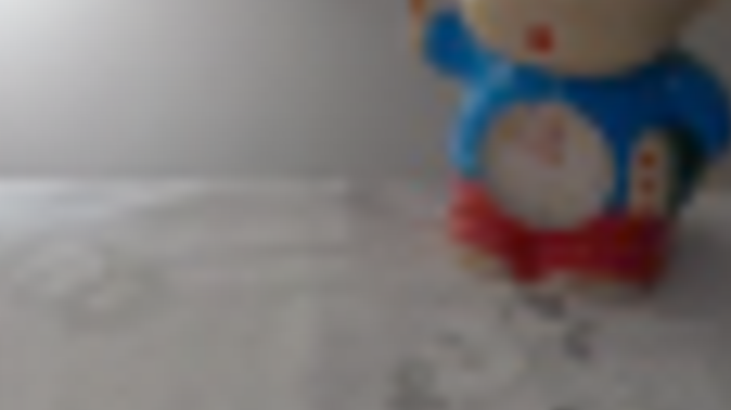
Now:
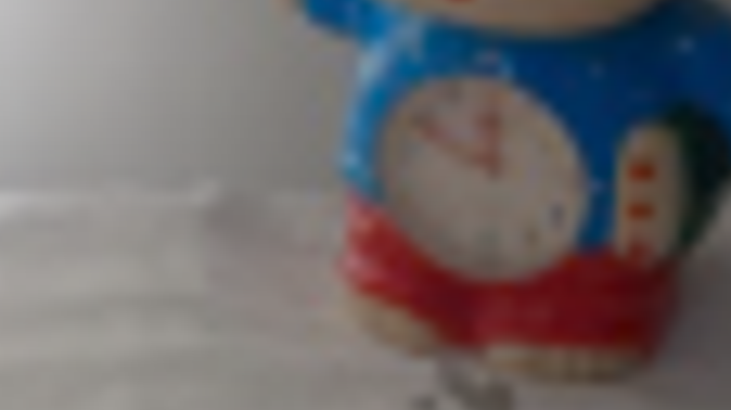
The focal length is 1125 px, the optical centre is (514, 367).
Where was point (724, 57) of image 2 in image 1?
[699, 91]
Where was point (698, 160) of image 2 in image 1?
[682, 155]
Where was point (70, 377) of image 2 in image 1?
[268, 291]
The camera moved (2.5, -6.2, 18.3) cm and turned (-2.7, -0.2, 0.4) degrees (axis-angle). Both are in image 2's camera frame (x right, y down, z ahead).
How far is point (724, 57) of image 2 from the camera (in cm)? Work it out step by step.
Match in image 1: (699, 91)
Lens distortion: too large to triangulate
Depth ≈ 30.5 cm
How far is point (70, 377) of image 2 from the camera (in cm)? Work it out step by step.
Match in image 1: (268, 291)
Lens distortion: too large to triangulate
Depth ≈ 32.9 cm
